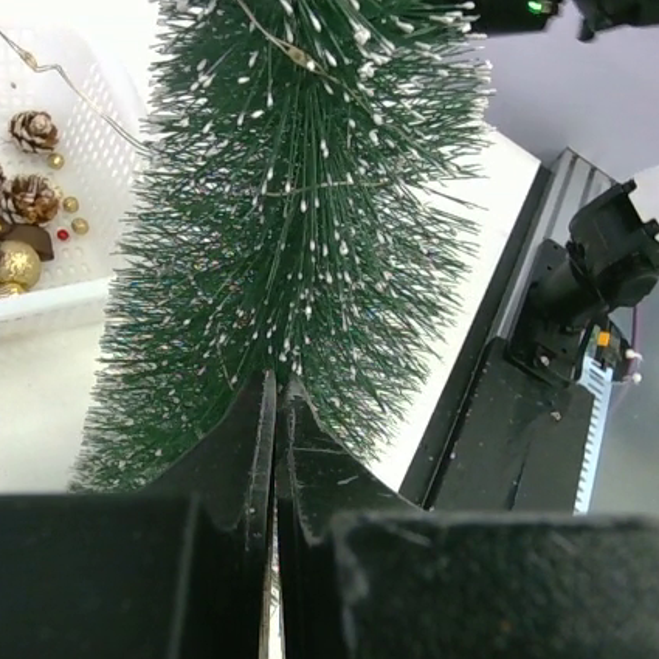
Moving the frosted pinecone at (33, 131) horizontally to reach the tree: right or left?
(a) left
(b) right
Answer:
(b) right
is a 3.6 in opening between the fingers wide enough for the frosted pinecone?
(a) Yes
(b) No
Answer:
(a) Yes
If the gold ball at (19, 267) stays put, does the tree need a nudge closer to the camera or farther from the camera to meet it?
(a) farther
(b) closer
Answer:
(a) farther
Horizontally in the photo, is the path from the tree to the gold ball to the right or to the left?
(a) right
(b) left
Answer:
(b) left
